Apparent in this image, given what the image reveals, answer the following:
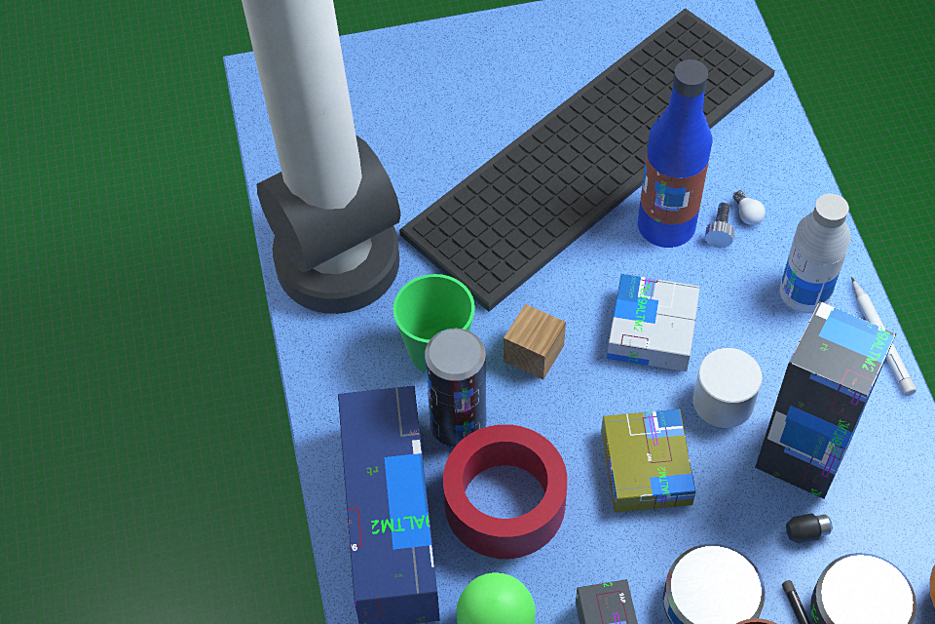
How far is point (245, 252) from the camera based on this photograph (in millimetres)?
2490

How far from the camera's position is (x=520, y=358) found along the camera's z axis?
4.733 feet

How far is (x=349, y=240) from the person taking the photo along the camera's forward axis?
1421 mm

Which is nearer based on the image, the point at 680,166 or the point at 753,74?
the point at 680,166

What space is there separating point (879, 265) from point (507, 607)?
139.1 centimetres

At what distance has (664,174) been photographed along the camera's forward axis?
143.8 cm

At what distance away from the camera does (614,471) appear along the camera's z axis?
1367 millimetres

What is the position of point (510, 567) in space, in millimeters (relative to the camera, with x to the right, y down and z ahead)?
(39, 228, 1350)

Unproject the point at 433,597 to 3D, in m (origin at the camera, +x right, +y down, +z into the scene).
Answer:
(-0.028, 0.240, 1.277)

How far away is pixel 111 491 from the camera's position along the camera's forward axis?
7.413 ft

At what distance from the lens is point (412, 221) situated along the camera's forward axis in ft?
5.049

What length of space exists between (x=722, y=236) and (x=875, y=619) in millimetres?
419

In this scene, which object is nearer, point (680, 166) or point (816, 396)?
point (816, 396)

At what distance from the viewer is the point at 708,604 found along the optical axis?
4.238ft

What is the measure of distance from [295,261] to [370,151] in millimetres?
130

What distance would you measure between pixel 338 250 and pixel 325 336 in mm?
102

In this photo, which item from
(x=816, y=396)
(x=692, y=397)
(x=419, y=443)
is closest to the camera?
(x=816, y=396)
